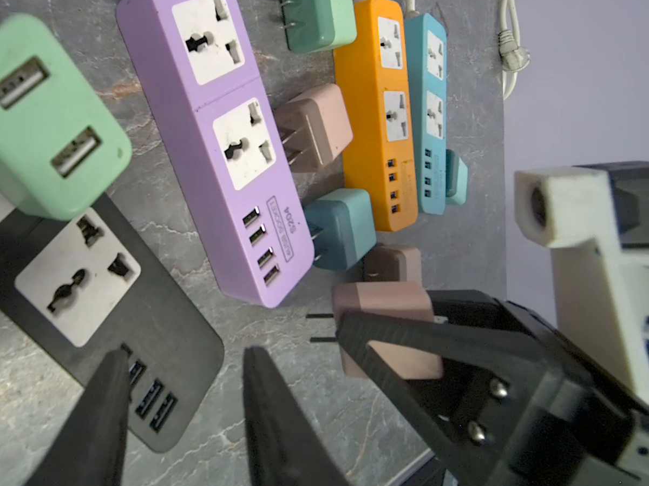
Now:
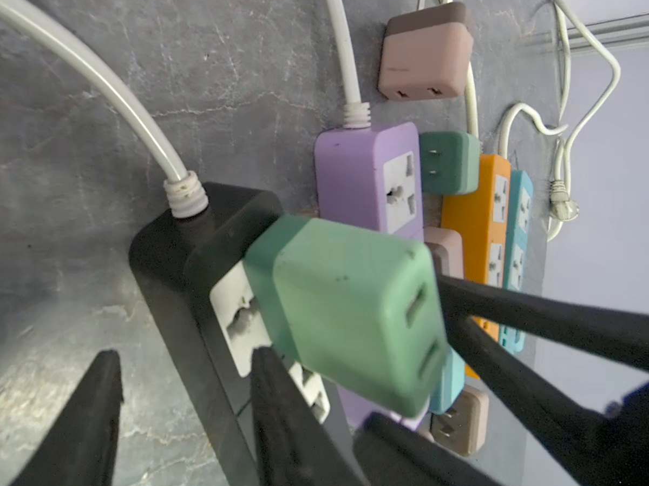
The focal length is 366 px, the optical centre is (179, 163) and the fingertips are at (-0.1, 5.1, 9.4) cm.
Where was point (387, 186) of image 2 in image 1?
[184, 32]
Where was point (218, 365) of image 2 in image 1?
out of view
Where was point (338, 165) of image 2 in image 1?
[134, 24]
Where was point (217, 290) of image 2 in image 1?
out of view
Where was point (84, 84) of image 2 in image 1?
out of view
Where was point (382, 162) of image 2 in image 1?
[168, 5]
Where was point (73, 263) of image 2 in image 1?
out of view
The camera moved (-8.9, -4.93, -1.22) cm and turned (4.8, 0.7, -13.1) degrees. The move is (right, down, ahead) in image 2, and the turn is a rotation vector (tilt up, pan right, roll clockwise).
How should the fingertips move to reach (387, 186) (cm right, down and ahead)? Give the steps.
Match in image 1: (184, 32)
Lens distortion: small
With the camera's turn undone = (184, 32) rotated by (-4.8, -0.7, 13.1) degrees = (205, 69)
Shift in x = 205 - 387 = -182 px
Pixels from centre = 205 - 179 = 26 px
Depth = (focal length * move right - pixels from centre * move ahead) / shift = (366 * (-8.9) - 26 * (-1.22)) / (-182) = (-3257.4 - (-31.72)) / (-182) = -3225.68 / (-182) = 17.7 cm
Right of the camera = (x - centre x) * depth / focal length = (387 - 179) * 17.7 / 366 = 10.1 cm
Down from the camera = (y - centre y) * depth / focal length = (186 - 163) * 17.7 / 366 = 1.1 cm
From the fingertips = (right, down, depth) - fingertips = (10.1, 1.1, 17.7) - (-0.1, 5.1, 9.4) = (10.2, -4.0, 8.3) cm
Between the fingers? no
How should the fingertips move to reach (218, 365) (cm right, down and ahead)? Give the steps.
Match in image 1: out of view, so can't triangulate
Depth by eye: about 11.4 cm
Right of the camera: about 1.2 cm
Down from the camera: about 5.9 cm
From the fingertips = (right, down, depth) - fingertips = (1.2, 5.9, 11.4) - (-0.1, 5.1, 9.4) = (1.3, 0.8, 2.0) cm
Between the fingers? maybe
